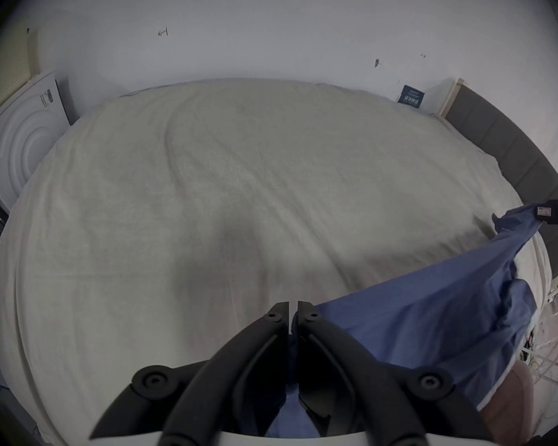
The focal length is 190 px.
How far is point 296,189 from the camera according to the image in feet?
0.955

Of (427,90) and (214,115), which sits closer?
(214,115)

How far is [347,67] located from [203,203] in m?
1.035

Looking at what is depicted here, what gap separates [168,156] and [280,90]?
0.474 m

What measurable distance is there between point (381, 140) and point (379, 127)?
9.6cm

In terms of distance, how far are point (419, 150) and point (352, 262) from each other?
482 mm

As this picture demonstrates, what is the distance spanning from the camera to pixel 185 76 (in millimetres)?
624

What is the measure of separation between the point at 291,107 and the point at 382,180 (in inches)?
12.80

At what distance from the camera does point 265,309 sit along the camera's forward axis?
195 mm

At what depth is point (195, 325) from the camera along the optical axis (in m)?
0.175

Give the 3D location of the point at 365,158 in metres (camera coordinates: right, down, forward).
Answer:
(0.186, -0.140, 0.371)

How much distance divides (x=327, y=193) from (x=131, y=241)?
0.299 meters

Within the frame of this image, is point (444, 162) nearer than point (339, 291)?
No

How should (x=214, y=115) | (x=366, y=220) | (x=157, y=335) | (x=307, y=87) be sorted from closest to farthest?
(x=157, y=335) < (x=366, y=220) < (x=214, y=115) < (x=307, y=87)

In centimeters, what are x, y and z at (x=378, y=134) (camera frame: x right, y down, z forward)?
(27.9, -25.3, 45.7)

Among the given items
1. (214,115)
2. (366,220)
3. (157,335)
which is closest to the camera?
(157,335)

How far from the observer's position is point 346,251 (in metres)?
0.244

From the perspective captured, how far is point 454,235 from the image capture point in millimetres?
293

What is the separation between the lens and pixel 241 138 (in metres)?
0.352

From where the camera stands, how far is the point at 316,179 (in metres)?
0.311

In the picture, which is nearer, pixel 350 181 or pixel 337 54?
pixel 350 181

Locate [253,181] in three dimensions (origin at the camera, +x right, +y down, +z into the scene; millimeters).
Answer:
(-40, -63, 290)

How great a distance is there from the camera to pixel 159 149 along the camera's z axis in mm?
314
